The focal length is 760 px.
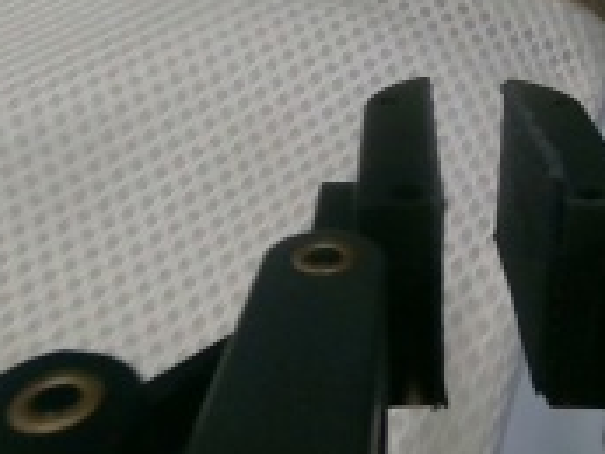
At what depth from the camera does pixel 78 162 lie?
160mm

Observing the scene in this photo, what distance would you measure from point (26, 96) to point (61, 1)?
0.090 feet

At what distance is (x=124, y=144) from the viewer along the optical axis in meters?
0.162

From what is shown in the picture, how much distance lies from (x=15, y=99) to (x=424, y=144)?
110mm

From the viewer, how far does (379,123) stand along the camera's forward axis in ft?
0.307

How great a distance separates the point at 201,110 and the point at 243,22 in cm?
2.6

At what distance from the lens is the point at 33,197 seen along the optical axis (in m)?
0.156

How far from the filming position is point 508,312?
14.4cm

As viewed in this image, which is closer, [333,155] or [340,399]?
[340,399]

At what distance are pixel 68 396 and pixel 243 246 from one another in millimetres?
88

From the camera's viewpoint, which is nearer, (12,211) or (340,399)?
(340,399)

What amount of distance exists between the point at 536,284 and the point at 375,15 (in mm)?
112

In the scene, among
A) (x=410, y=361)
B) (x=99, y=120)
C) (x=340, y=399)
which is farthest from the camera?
(x=99, y=120)

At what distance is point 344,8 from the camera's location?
0.586 ft

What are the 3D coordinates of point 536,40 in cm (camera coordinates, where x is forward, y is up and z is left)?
(17.3, 4.5, -5.6)

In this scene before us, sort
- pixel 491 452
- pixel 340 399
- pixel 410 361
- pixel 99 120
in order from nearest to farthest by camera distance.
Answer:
pixel 340 399 → pixel 410 361 → pixel 491 452 → pixel 99 120

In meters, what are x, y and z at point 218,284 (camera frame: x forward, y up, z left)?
(0.148, -0.011, 0.015)

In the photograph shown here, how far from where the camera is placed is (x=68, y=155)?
16.1cm

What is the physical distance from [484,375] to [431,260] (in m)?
0.068

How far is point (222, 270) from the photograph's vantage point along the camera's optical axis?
150mm

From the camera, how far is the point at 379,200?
0.255ft

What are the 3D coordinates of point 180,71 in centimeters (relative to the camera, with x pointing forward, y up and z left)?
(17.1, 3.5, 2.7)

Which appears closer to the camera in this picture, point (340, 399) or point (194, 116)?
point (340, 399)
